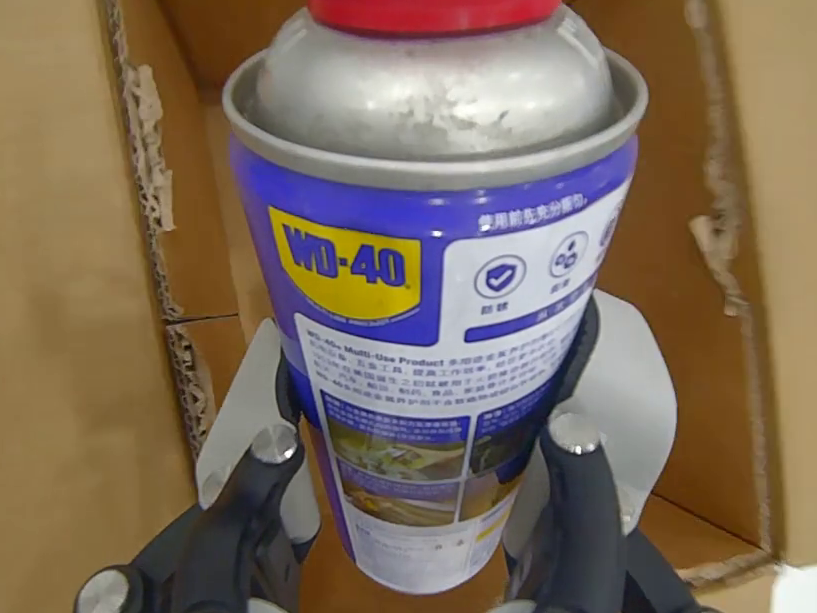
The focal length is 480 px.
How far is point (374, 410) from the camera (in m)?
0.088
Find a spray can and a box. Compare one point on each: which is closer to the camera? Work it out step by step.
Spray can: at (433, 176), depth ≈ 6.2 cm
Box: at (24, 297), depth ≈ 14.1 cm
Depths: 6.2 < 14.1
Closer: spray can
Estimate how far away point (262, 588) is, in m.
0.077
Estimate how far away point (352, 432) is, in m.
0.095
